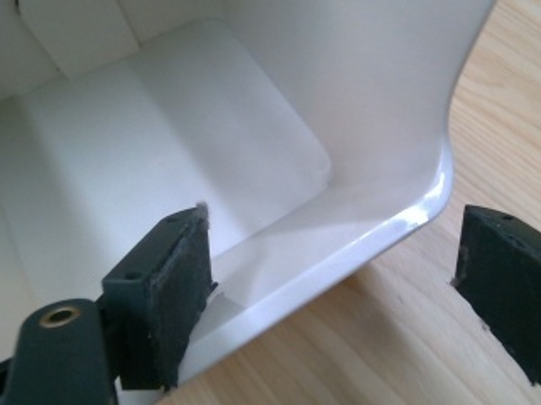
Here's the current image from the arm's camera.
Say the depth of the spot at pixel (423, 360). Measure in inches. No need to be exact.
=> 5
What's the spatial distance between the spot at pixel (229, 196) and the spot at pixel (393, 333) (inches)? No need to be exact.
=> 3
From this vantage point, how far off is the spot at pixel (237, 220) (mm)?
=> 151
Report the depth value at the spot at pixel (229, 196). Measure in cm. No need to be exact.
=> 16
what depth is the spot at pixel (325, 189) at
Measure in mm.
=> 158
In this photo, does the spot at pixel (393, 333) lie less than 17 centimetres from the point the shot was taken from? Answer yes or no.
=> Yes
